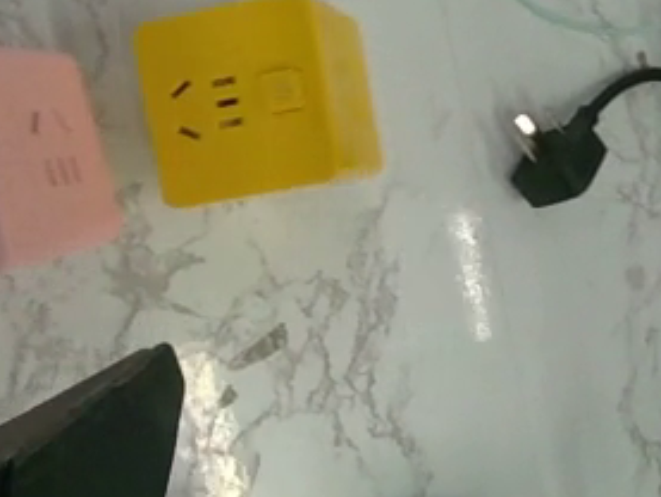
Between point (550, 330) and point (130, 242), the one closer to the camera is point (130, 242).
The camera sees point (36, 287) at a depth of 329 millimeters.
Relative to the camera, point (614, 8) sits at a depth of 441 millimeters.
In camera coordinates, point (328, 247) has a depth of 374 millimeters.
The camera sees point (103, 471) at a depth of 121 millimeters.
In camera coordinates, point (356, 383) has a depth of 378 millimeters.
